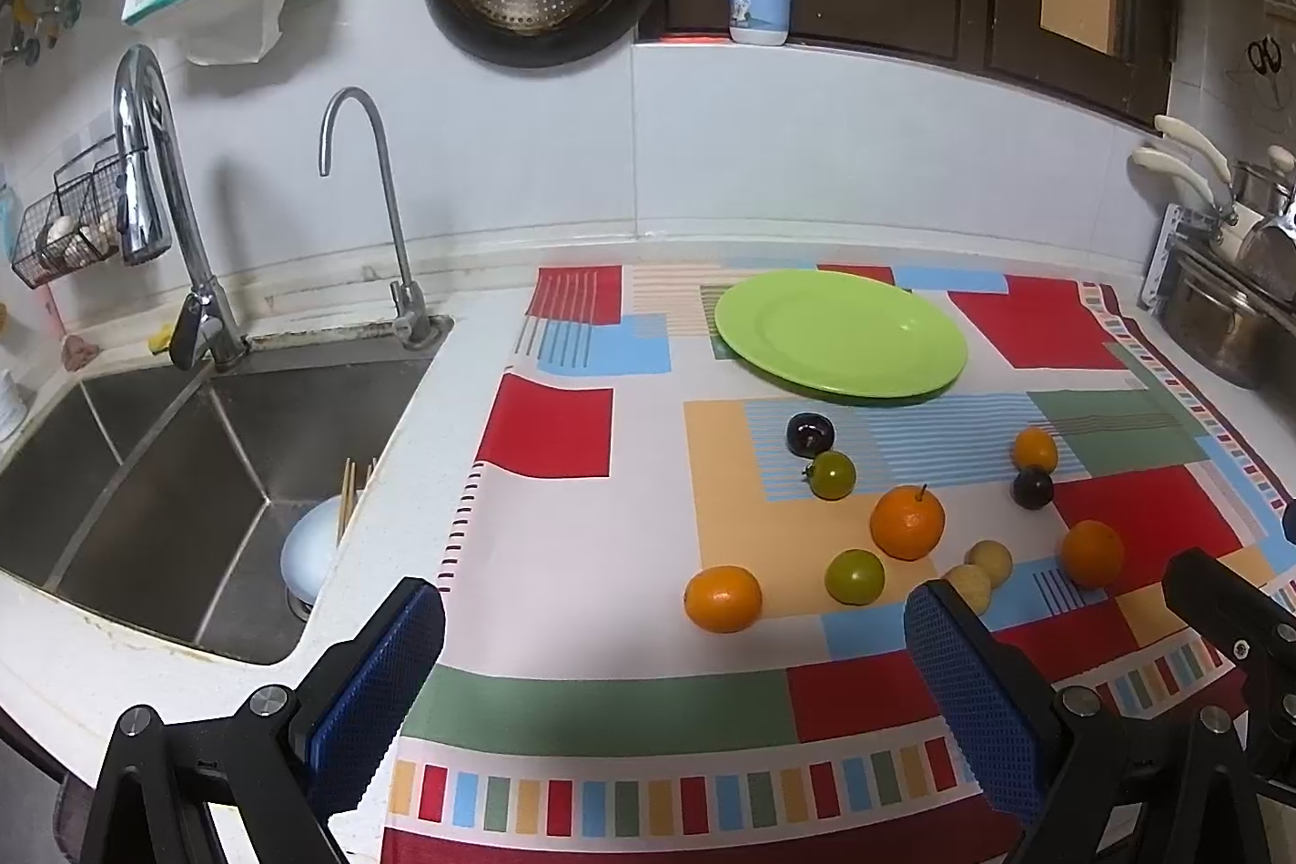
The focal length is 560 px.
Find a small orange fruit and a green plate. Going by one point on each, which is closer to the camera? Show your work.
Small orange fruit: pixel (723, 596), depth ≈ 23.8 cm
Green plate: pixel (825, 330), depth ≈ 46.8 cm
Depths: 23.8 < 46.8
Answer: small orange fruit
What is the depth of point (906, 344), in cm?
44.8
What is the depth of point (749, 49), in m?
0.44
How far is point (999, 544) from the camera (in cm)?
25.8
